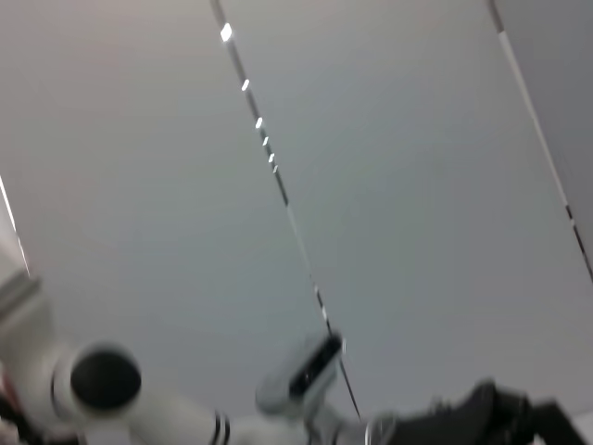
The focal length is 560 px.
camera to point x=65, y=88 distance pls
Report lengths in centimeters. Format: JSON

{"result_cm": 82.7}

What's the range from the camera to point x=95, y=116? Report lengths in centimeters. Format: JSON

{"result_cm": 82.8}

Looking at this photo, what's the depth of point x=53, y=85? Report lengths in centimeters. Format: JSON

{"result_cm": 82.7}

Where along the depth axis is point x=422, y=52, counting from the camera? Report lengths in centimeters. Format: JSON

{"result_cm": 84.4}

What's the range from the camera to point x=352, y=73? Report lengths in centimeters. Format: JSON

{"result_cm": 84.0}

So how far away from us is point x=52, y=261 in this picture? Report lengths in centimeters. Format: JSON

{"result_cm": 82.4}

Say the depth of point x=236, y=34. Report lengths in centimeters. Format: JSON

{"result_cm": 83.6}

